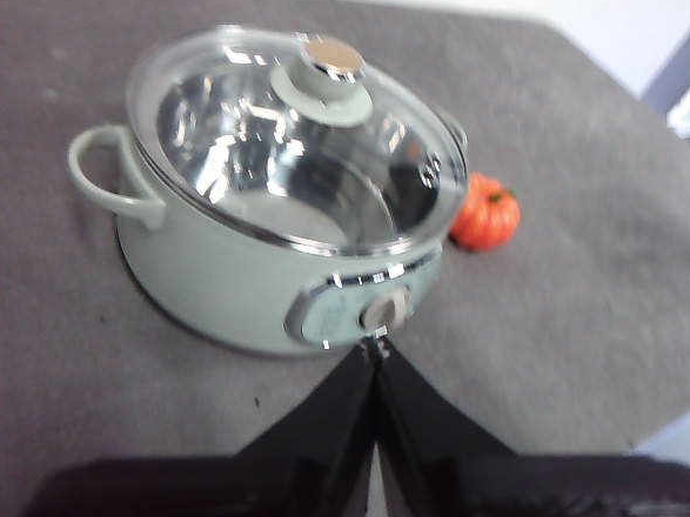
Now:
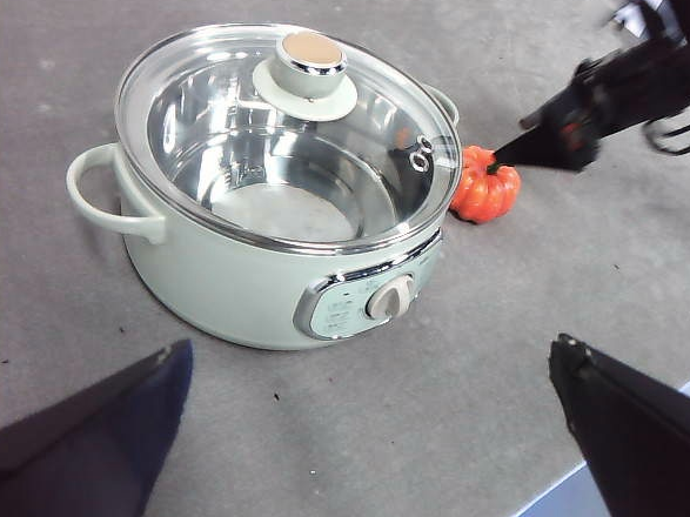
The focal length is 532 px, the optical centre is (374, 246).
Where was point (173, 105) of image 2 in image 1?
[185, 100]
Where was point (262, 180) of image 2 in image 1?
[263, 185]
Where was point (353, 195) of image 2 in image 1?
[352, 208]
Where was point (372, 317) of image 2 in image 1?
[365, 328]
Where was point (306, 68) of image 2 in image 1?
[325, 71]
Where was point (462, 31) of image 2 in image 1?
[470, 70]
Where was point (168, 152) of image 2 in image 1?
[174, 144]
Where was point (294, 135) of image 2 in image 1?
[301, 146]
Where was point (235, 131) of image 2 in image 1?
[244, 135]
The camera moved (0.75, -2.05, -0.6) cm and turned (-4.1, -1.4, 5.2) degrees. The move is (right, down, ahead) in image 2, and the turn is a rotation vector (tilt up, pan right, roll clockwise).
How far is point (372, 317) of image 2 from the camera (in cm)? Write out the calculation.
In image 1: (365, 328)
Lens distortion: small
Corrected for the turn = (365, 328) rotated by (4.1, 1.4, -5.2) degrees = (384, 289)
Parallax in y = 289 - 317 = -28 px
Pixels from centre = 289 - 246 = 43 px
Depth = (focal length * move down - pixels from centre * move ahead) / parallax = (532 * (-2.05) - 43 * (-0.6)) / (-28) = (-1090.6 - (-25.8)) / (-28) = -1064.8 / (-28) = 38.0 cm
